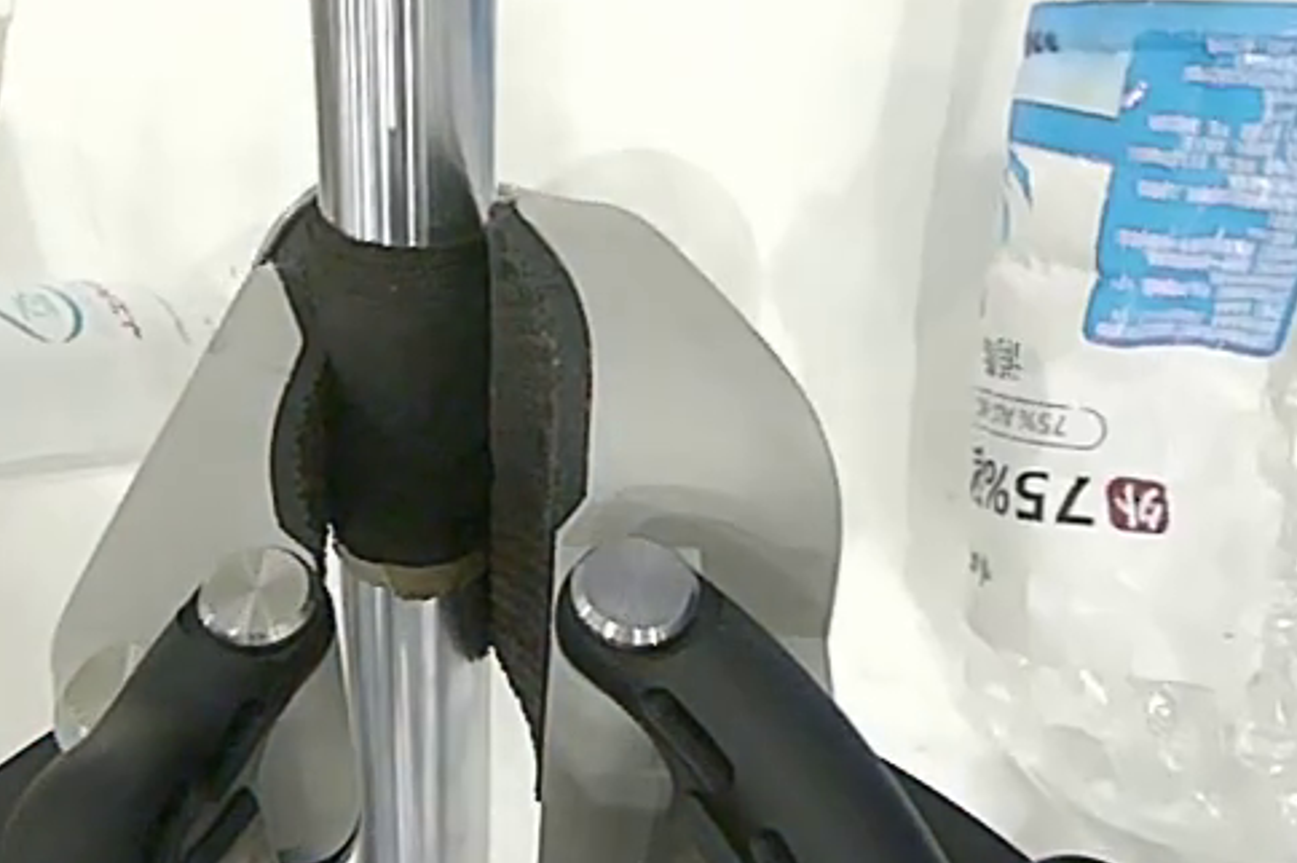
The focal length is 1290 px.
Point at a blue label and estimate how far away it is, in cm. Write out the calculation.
Location: (1228, 119)
Opposite edges: (1200, 345), (1211, 2)
Size in the image = sqrt((1211 - 1200)^2 + (345 - 2)^2) = 343 px
Actual size ≈ 4.3 cm
Distance = focal length * actual size / size in the image = 1290 * 4.3 / 343 = 16.2 cm
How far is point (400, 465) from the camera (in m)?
0.12
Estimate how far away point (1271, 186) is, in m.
0.15
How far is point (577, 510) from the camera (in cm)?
9.3
